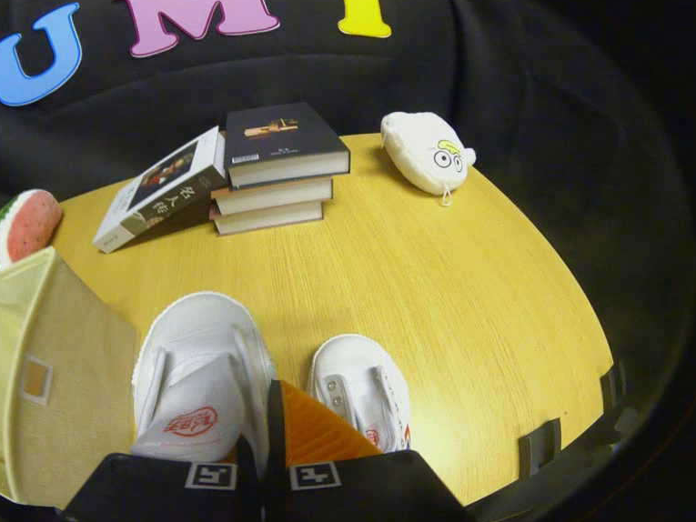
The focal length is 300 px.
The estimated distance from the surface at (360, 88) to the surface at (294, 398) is 81.6 centimetres.
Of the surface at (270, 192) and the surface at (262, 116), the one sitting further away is the surface at (262, 116).
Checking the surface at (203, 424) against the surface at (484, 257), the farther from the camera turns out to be the surface at (484, 257).
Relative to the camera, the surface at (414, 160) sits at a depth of 46.2 centimetres.
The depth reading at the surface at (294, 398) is 11.7 centimetres.
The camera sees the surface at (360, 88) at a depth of 67.5 centimetres.
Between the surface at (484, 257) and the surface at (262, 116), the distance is 47.1 centimetres.
